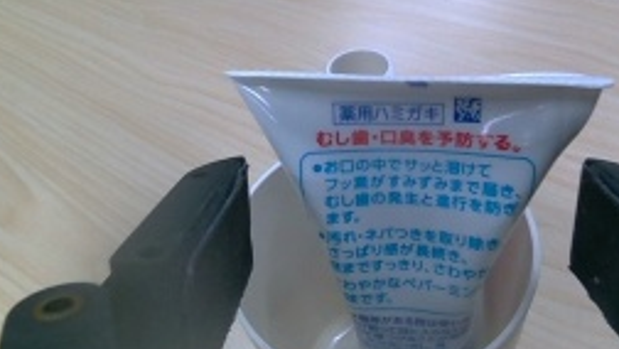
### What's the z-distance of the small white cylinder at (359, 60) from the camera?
The depth is 13.3 inches.

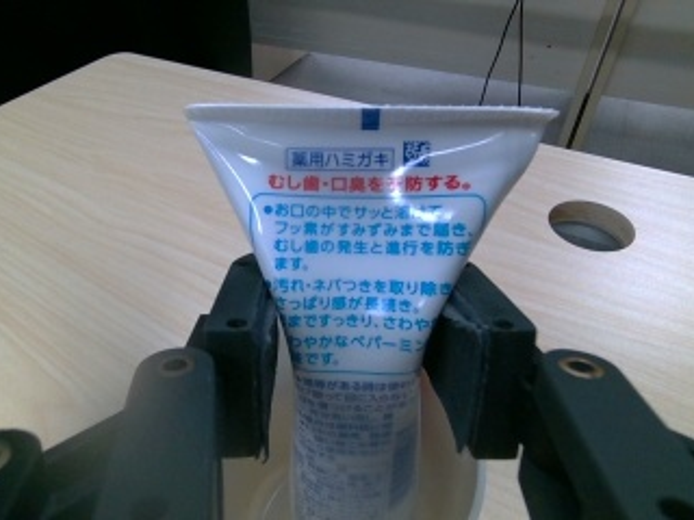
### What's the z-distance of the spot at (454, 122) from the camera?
The depth is 3.1 inches.

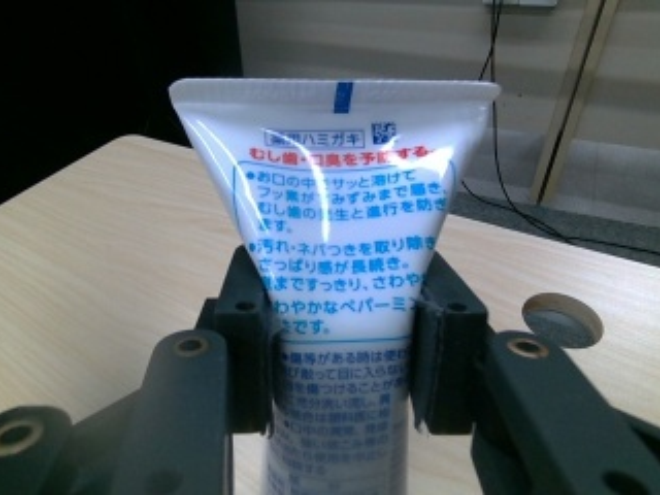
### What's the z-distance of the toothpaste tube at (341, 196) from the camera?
The depth is 3.3 inches.

